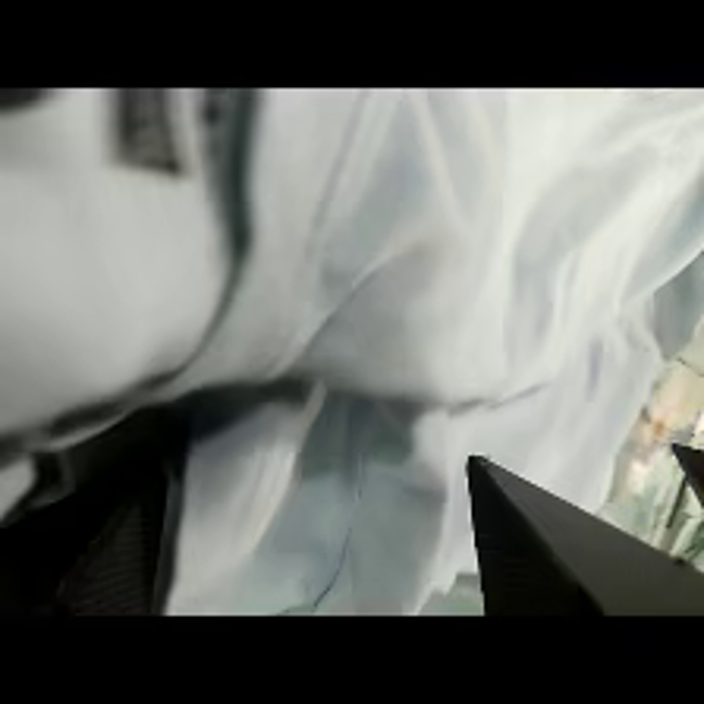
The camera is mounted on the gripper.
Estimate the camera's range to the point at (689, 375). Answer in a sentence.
Seen from the camera, the point at (689, 375) lies at a depth of 63.6 cm.

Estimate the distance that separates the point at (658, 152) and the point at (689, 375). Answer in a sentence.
From the point at (658, 152) to the point at (689, 375) it is 34.4 cm.

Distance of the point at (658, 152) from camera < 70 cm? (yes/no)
Yes.

